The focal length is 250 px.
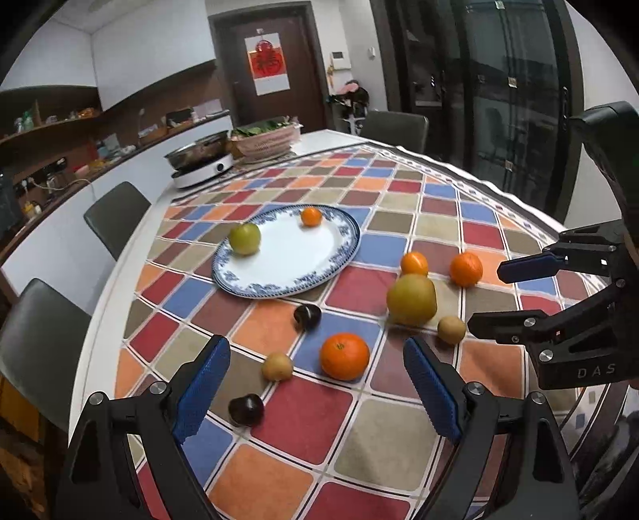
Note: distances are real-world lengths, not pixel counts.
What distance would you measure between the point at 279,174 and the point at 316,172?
4.27 inches

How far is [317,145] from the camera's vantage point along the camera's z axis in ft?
2.866

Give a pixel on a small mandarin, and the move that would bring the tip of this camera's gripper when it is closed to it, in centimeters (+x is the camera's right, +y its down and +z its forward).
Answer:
[310,216], offset (-0.9, -12.0, 24.2)

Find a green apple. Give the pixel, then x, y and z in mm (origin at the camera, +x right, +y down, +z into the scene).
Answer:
(245, 239), at (-101, -46, 336)

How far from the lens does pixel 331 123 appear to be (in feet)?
6.975

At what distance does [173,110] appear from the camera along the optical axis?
4.968 feet

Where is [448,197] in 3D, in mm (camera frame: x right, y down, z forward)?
(253, -143, 408)

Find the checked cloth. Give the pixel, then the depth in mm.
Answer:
(304, 424), 170 mm

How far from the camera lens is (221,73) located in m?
1.495

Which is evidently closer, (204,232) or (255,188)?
(204,232)

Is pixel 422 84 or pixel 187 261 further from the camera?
pixel 422 84

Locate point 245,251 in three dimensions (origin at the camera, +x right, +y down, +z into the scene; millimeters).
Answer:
(-102, -30, 342)

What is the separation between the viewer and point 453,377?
0.077 metres

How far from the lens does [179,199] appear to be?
0.685 m

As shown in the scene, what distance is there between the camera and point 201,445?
158 millimetres

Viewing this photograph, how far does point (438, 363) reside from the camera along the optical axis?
0.086 meters

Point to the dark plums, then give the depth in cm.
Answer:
[308, 316], 23.1 cm

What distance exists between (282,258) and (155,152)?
1917 millimetres

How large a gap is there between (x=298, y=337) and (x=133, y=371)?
217 millimetres

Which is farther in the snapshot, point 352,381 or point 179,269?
point 179,269

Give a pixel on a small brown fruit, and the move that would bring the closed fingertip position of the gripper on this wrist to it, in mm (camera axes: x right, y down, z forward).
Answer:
[276,365], offset (-33, 43, 62)

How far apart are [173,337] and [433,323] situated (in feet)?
0.972

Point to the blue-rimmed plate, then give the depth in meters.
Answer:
(344, 256), 0.298 meters
